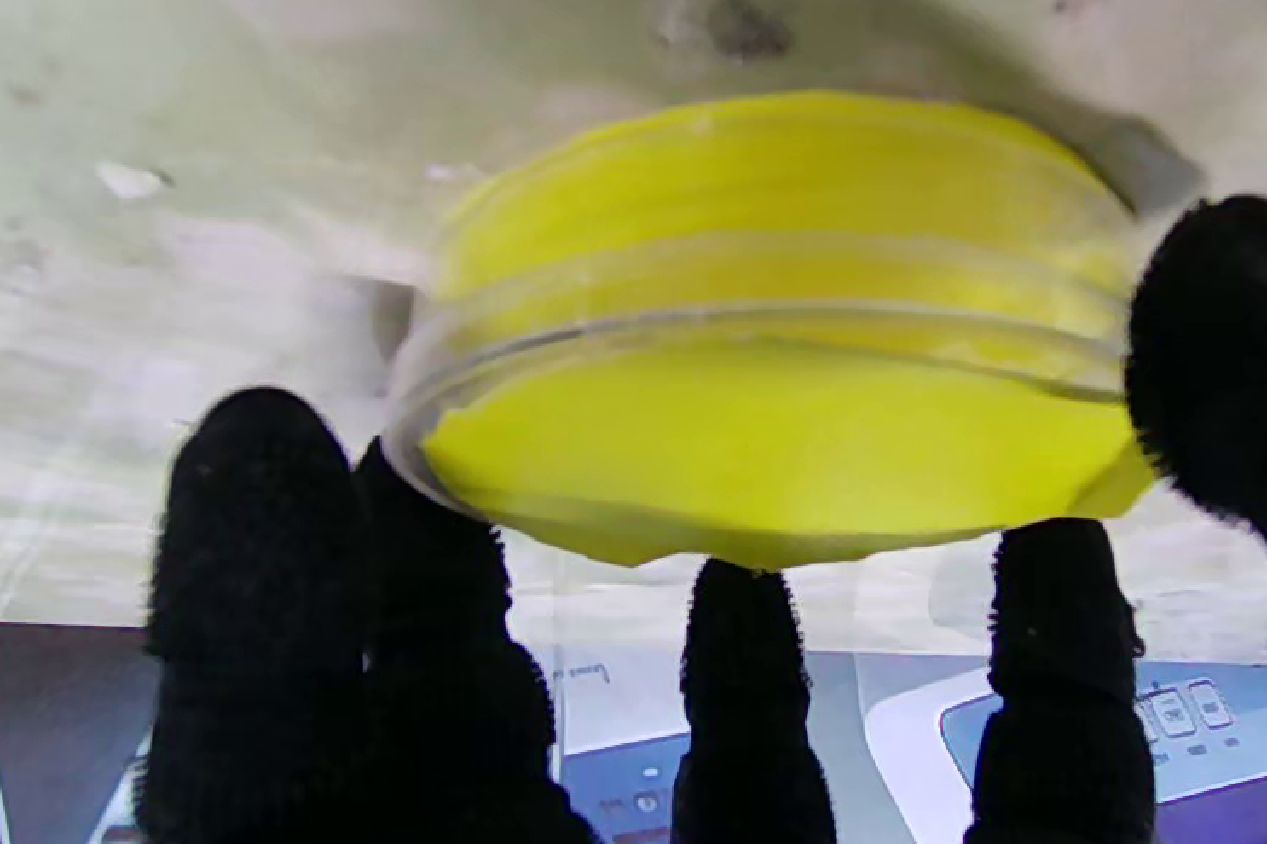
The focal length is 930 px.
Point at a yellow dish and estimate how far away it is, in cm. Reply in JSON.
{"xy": [773, 331], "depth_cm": 7.4}
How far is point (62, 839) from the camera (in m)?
0.320
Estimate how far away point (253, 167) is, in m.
0.084
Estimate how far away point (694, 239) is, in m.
0.075
